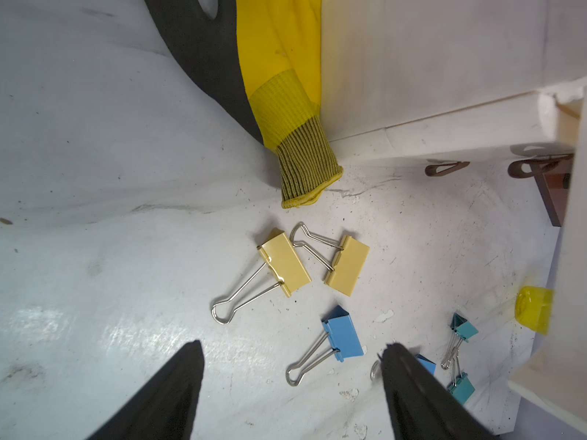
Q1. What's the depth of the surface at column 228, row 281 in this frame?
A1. 7.8 inches.

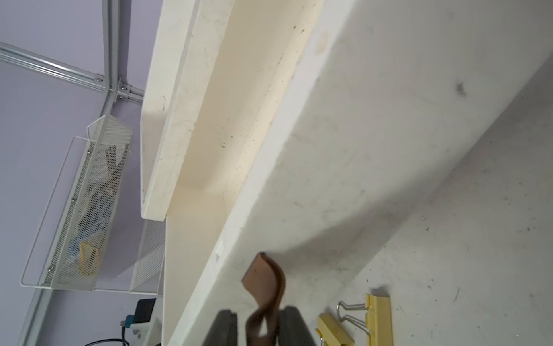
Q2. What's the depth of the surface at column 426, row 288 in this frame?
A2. 10.5 inches.

